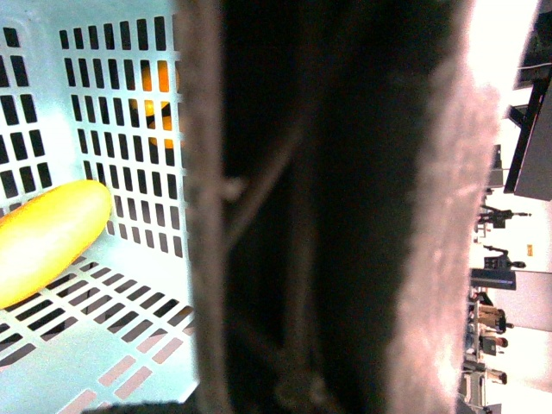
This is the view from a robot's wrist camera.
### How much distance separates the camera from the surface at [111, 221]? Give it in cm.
Estimated at 22.9 cm.

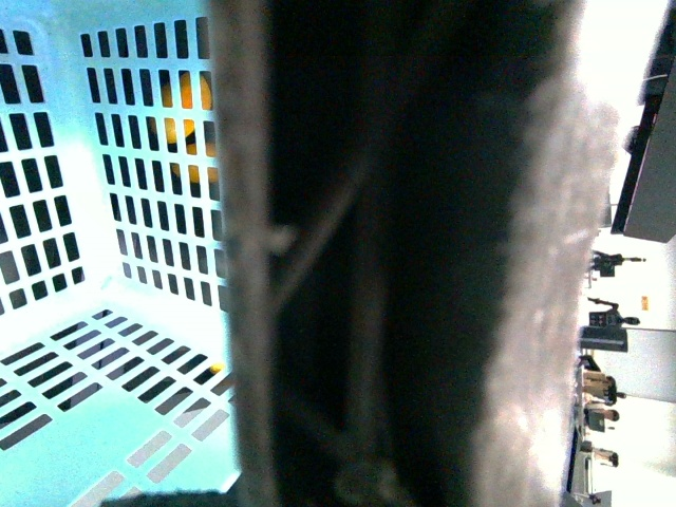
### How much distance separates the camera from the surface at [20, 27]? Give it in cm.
Estimated at 25.8 cm.

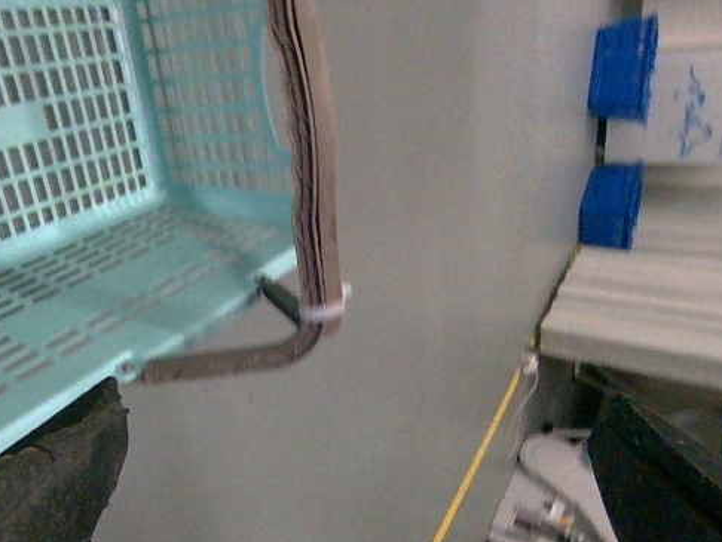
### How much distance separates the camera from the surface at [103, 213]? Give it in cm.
Estimated at 53.1 cm.

